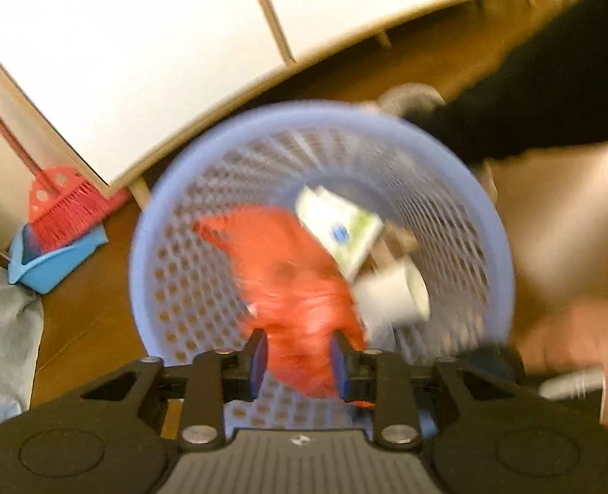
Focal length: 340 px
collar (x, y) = no collar in this image
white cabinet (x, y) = (127,56)
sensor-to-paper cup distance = 11 inches
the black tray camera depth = can't see any black tray
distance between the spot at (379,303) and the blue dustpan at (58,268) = 27 inches
